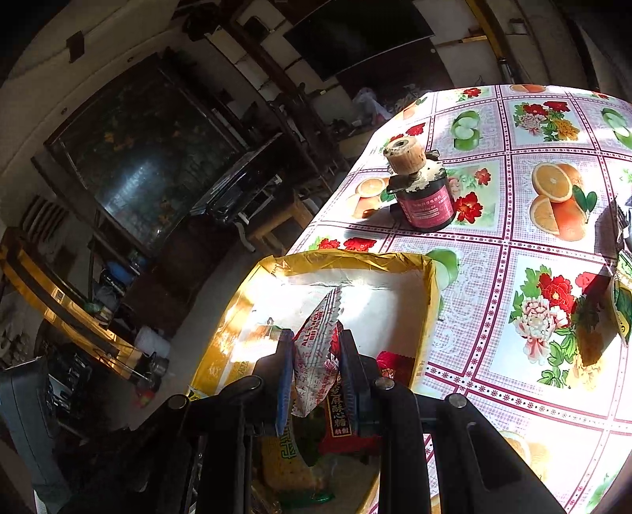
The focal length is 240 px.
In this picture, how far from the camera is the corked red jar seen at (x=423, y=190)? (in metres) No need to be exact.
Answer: approximately 0.19 metres
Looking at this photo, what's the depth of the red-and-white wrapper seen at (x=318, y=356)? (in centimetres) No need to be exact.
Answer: approximately 11 centimetres
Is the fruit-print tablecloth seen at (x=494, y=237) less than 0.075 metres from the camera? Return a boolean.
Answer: false
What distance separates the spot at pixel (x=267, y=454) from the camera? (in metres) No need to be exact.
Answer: approximately 0.15 metres
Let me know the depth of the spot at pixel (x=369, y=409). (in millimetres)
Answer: approximately 69 millimetres
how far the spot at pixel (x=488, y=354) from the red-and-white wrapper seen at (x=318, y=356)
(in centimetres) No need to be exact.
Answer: approximately 12 centimetres
